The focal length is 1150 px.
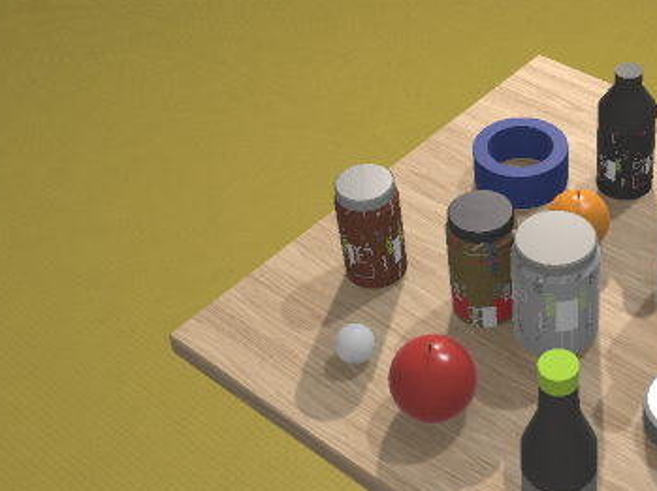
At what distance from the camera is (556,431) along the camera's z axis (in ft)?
2.774

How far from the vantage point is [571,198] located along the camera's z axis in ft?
3.929

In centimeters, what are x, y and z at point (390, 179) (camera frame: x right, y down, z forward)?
(6.2, -6.6, 116.1)

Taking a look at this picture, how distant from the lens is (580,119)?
139.4 cm

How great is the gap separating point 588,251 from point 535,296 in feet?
0.218

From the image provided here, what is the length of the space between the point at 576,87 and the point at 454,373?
552 millimetres

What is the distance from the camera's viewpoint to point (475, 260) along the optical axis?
1.096 meters

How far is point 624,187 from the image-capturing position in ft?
4.143

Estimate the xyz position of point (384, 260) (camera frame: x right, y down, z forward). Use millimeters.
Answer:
(58, 16, 1196)

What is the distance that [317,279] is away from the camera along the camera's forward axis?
49.29 inches

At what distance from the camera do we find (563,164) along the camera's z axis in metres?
1.275

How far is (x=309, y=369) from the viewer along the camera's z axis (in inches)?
45.67

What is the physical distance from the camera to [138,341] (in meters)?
2.527

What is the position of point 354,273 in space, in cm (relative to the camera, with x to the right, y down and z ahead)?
(2.8, 2.9, 121.7)
